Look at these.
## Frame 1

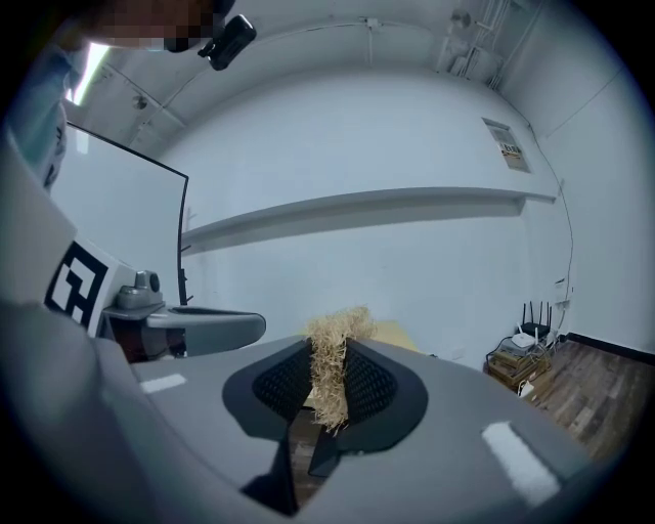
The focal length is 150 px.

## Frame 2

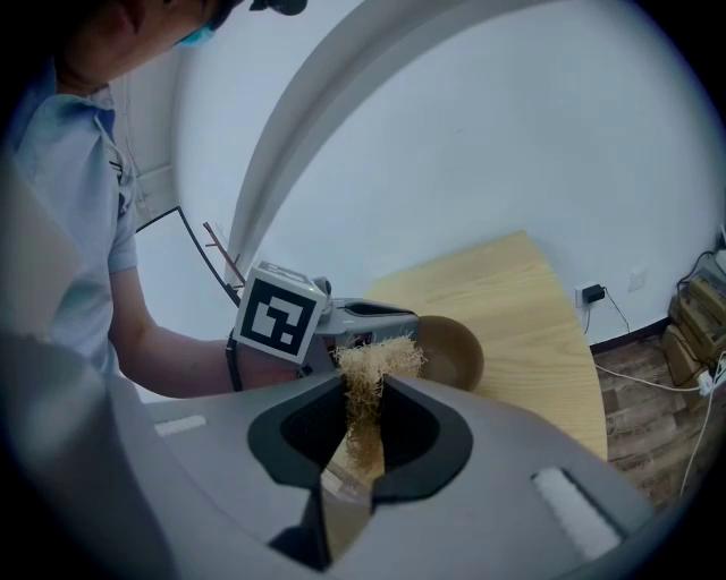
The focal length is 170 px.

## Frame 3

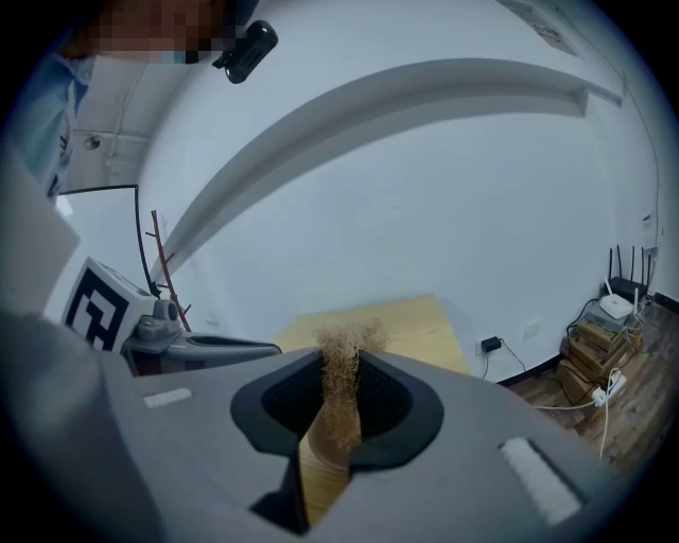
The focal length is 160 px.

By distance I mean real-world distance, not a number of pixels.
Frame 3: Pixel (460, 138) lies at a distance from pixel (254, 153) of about 75 cm.
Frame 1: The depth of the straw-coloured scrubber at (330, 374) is 9 cm.
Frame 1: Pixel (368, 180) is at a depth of 77 cm.
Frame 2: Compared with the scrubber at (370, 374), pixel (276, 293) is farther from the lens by 3 cm.
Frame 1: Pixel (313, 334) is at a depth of 10 cm.
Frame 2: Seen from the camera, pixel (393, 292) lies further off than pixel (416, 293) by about 10 cm.
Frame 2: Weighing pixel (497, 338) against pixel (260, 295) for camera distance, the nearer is pixel (260, 295).
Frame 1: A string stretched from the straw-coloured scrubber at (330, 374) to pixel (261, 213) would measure 99 cm.
